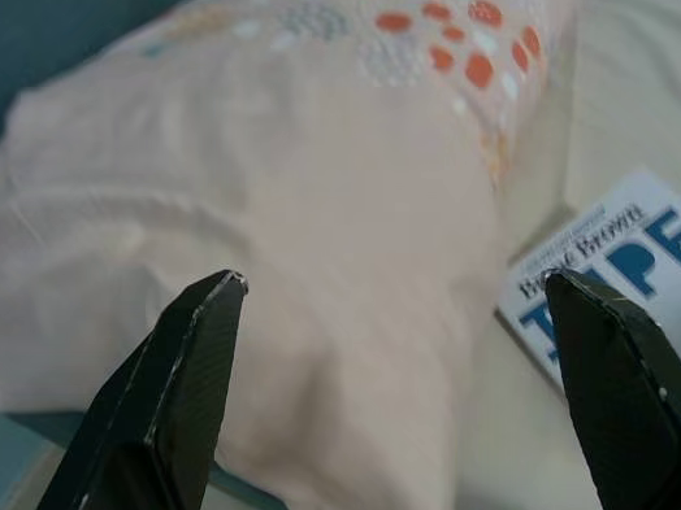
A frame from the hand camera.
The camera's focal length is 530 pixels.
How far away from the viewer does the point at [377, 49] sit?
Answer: 38.8 cm
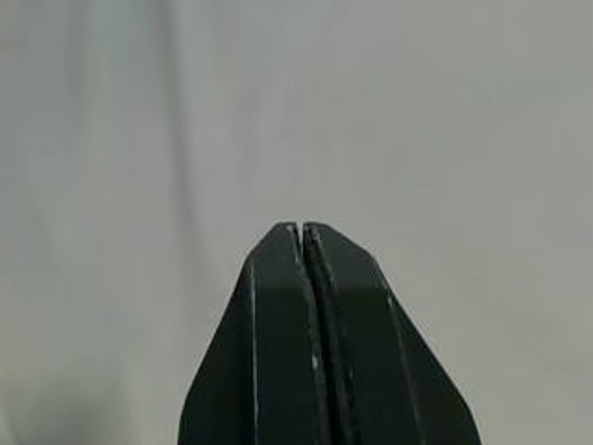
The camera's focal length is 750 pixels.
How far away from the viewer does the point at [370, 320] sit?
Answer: 8.2 cm
